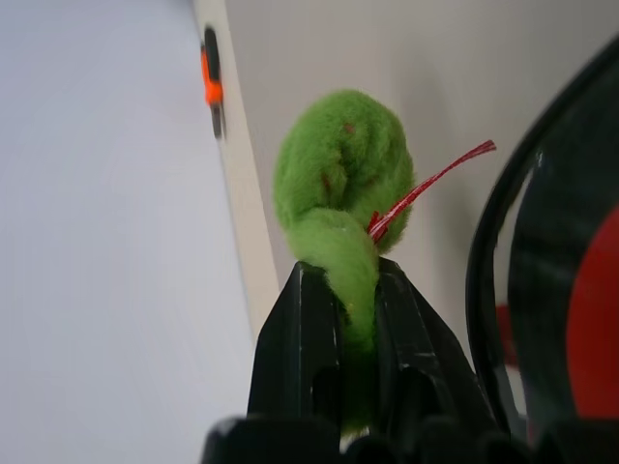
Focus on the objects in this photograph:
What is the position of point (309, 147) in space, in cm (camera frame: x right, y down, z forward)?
(0.0, -1.9, 8.6)

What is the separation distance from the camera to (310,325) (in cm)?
6.5

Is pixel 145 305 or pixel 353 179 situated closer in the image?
pixel 353 179

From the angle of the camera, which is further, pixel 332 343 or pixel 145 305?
pixel 145 305

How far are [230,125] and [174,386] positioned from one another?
0.34 meters

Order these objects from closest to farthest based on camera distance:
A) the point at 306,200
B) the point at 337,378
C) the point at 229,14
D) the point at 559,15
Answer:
the point at 337,378 → the point at 306,200 → the point at 559,15 → the point at 229,14

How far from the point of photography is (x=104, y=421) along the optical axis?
45.8 cm

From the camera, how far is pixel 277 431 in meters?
0.05

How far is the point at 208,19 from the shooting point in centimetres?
50.7

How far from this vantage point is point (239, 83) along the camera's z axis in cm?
42.2

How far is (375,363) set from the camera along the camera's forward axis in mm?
70

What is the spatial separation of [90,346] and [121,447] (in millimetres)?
127

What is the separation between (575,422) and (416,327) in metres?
0.03

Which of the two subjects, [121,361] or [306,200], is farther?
[121,361]

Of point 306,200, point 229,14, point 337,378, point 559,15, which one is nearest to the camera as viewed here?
point 337,378

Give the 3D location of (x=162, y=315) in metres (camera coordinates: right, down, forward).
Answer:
(-0.190, 0.107, 0.495)

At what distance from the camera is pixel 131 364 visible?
47.6cm

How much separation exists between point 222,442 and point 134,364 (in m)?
0.50

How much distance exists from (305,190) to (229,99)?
41.4cm

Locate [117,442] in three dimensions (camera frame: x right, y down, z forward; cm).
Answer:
(-23.2, 25.4, 45.6)

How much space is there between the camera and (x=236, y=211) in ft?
1.63

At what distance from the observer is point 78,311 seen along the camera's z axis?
0.48 metres

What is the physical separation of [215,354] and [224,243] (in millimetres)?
148
